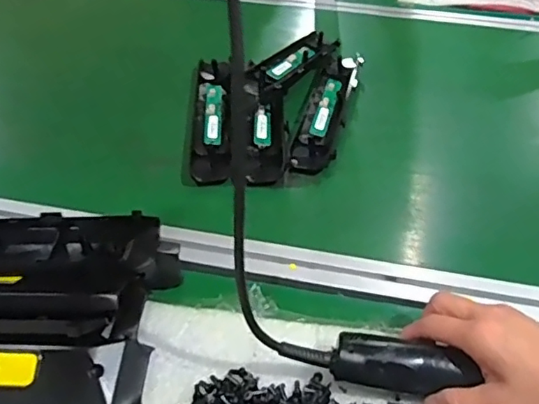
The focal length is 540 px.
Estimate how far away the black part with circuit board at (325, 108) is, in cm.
73.3
